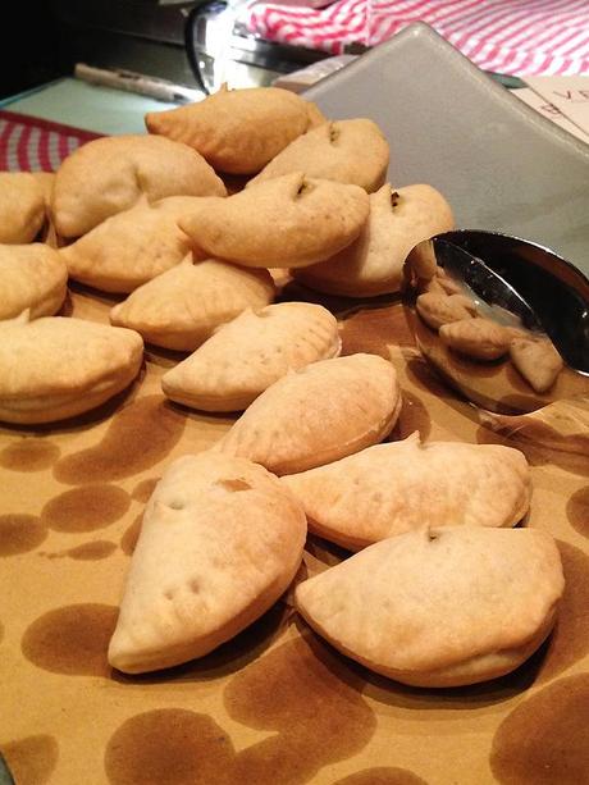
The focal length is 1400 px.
The camera depth at the baked pastry seen at [441, 603] is 0.464m.
From one end to the other, the baked pastry seen at [441, 603] is roughly 0.087m.
